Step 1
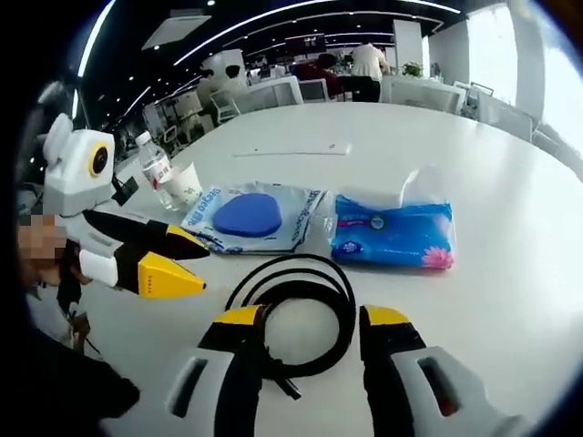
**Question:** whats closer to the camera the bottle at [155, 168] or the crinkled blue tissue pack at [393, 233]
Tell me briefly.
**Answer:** The crinkled blue tissue pack, it seems.

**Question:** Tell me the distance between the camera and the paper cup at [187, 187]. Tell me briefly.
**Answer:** About 0.287m.

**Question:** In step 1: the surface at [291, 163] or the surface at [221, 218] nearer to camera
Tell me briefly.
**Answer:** I'd say the surface at [221, 218].

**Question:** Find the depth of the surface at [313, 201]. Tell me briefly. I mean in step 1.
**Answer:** Its depth is about 0.259m.

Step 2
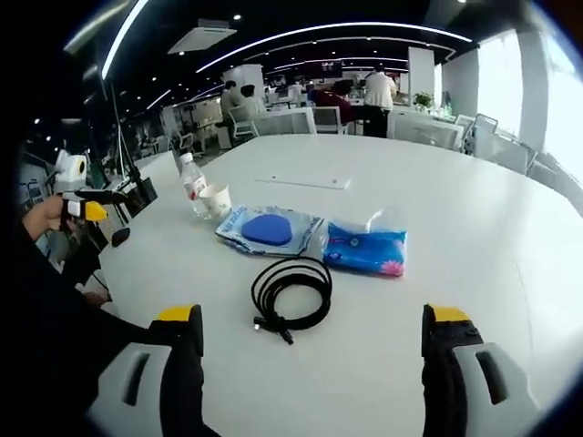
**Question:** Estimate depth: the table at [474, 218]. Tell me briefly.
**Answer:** Looks like 0.366m.

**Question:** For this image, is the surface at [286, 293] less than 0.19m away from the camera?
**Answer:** Nope

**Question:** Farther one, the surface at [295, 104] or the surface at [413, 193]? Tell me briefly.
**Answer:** The farther one is the surface at [295, 104].

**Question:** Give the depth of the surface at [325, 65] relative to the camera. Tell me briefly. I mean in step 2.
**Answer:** I'd say 2.499m.

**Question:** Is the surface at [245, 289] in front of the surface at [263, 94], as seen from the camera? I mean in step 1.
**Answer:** Yep

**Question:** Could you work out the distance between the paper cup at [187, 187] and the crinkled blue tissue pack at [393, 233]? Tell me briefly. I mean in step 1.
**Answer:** 0.324m or so.

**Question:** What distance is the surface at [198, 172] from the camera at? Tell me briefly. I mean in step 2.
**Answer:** I'd say 0.413m.

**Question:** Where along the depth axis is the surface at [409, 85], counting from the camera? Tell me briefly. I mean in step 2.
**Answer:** Its depth is about 3.789m.

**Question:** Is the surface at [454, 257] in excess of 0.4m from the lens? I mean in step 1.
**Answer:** Nope

